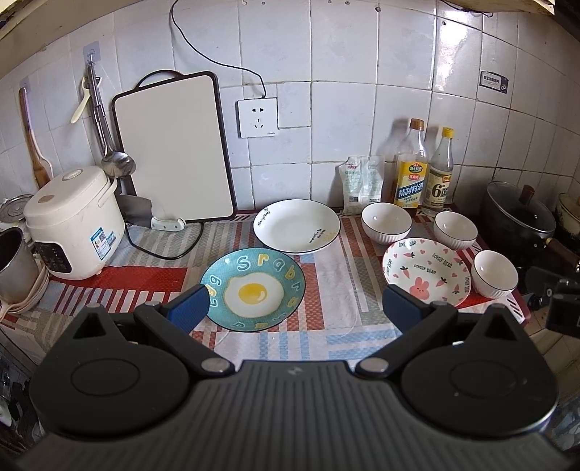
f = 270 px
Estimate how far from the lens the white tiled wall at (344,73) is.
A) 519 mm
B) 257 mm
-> A)
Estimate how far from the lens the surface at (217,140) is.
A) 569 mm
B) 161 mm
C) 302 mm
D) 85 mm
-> A)
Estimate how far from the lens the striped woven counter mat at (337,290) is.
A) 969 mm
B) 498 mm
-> B)
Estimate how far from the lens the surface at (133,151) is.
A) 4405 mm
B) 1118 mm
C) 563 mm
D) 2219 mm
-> C)
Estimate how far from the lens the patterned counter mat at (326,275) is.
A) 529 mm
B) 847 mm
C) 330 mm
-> A)
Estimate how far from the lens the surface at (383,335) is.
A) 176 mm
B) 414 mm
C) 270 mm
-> B)
